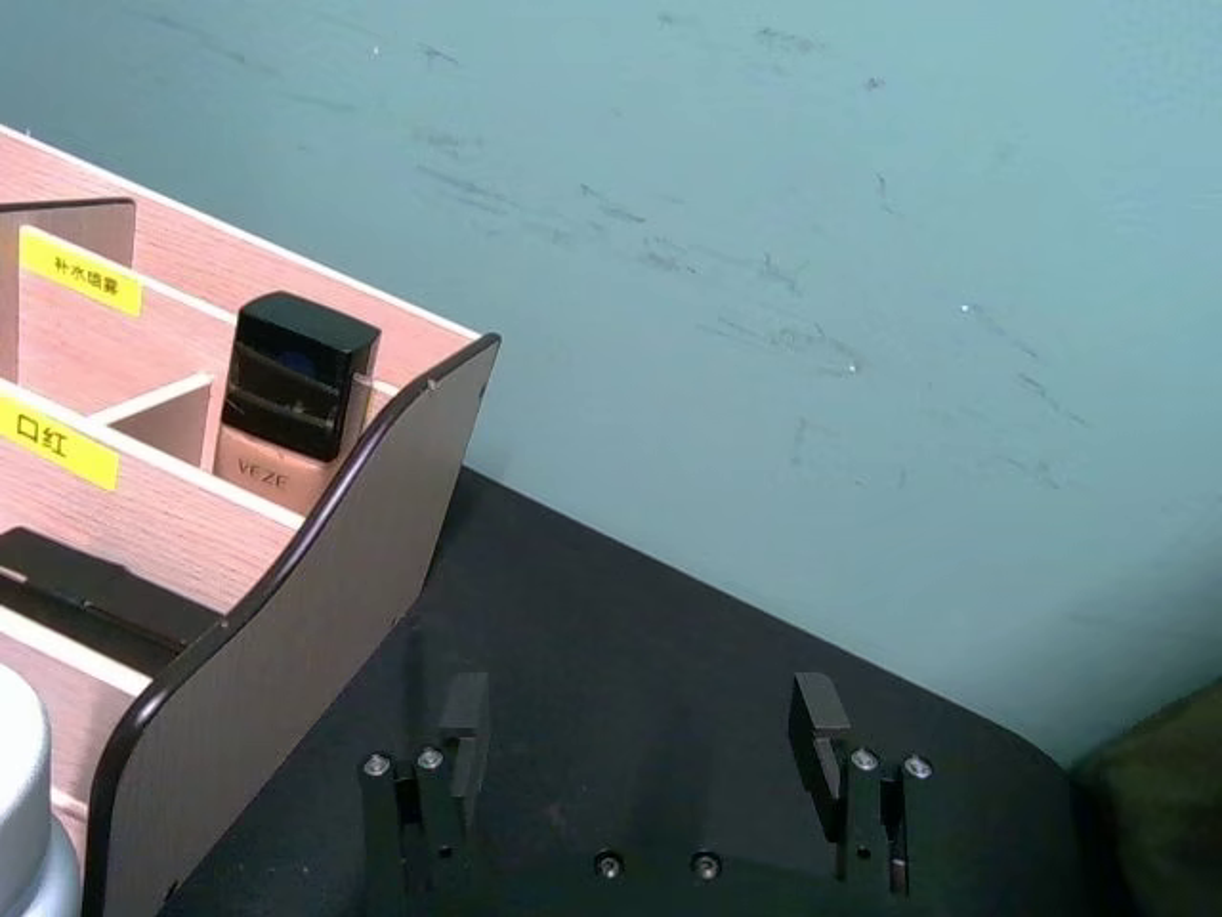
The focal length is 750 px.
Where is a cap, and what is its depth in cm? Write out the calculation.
Position in the image: (294, 396)
Edge pixels: (280, 445), (316, 304)
Size in pixels = sqrt((316 - 280)^2 + (445 - 304)^2) = 146 px
True size ≈ 4.6 cm
Depth = focal length * true size / size in pixels = 750 * 4.6 / 146 = 23.6 cm
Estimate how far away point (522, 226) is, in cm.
43.4
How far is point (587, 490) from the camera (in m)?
0.484
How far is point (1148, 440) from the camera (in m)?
0.387
